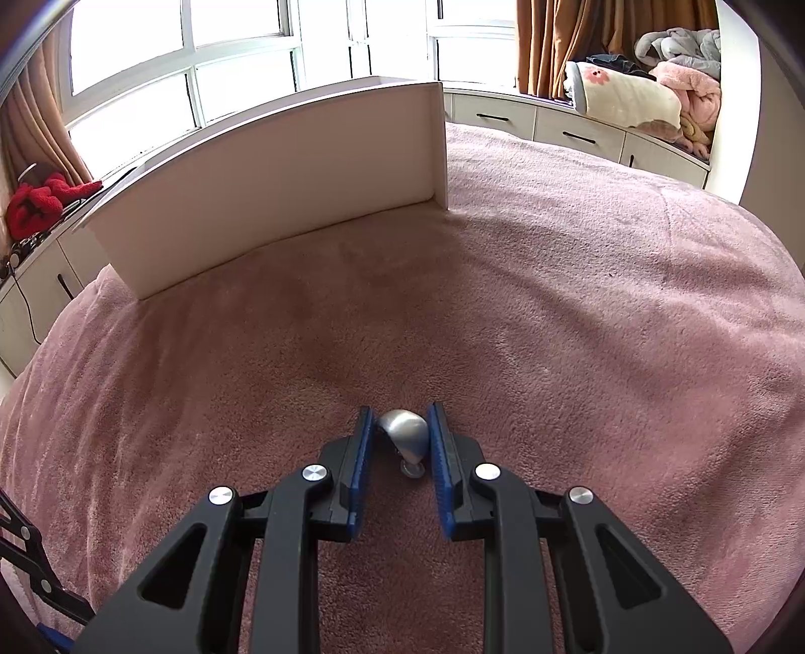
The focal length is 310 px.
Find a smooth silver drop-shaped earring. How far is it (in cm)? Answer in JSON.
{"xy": [405, 439], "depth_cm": 10.5}
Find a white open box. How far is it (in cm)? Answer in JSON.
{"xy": [282, 186], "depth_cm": 18.4}
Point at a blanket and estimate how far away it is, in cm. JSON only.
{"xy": [554, 312], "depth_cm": 14.3}
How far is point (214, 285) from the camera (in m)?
0.186
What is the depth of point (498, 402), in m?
0.118
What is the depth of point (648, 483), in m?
0.079
